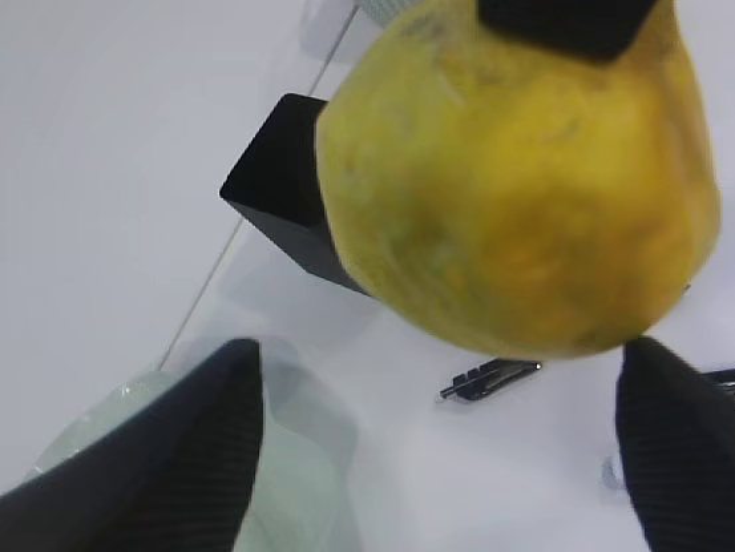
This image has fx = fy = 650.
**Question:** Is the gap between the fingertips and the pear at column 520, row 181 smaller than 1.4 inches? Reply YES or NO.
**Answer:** NO

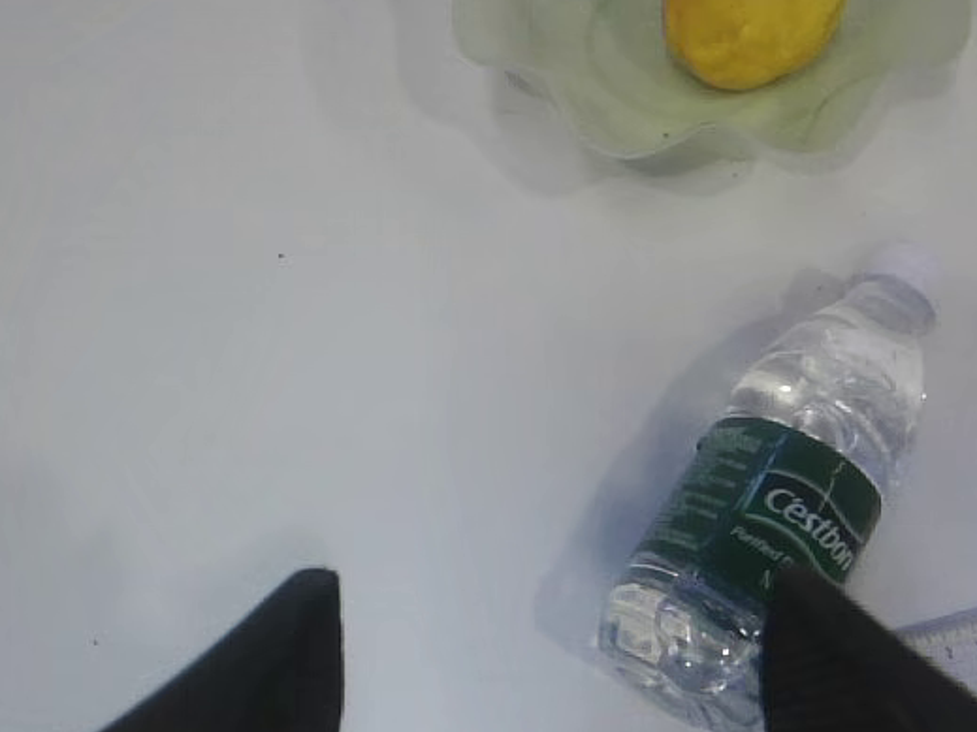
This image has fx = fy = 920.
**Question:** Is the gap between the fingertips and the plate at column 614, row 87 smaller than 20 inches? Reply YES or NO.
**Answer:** YES

